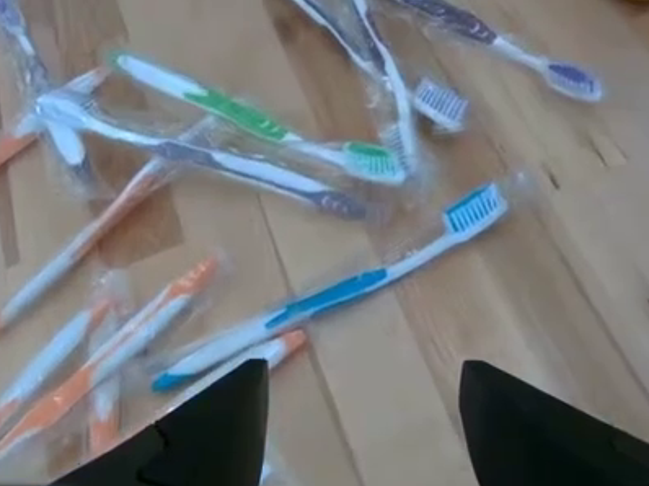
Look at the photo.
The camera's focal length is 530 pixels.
**Question:** Given the gripper's current pointing direction, how far ahead of the fingertips is the thin toothbrush seen at [364, 159]?
a. 7.4 centimetres
b. 76.2 centimetres
c. 35.1 centimetres
d. 16.1 centimetres
**Answer:** d.

**Question:** In the hand cam, gripper up or down to aim squarely at the thin toothbrush seen at [364, 159]?
a. down
b. up
**Answer:** b.

